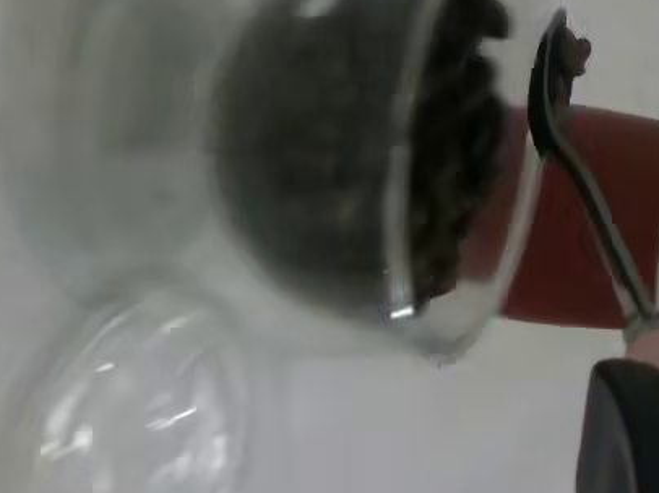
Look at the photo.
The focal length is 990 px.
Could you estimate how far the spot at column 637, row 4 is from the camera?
Approximately 701 millimeters

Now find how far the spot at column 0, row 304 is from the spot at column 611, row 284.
Approximately 240 millimeters

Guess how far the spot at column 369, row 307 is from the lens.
Approximately 187 millimeters

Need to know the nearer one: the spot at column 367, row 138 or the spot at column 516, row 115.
The spot at column 367, row 138

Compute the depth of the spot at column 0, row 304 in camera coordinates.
Approximately 196 millimeters

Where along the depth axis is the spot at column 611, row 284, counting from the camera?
Approximately 368 millimeters

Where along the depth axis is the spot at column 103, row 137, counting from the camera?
Approximately 215 millimeters

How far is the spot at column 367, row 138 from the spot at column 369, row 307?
Approximately 35 millimeters

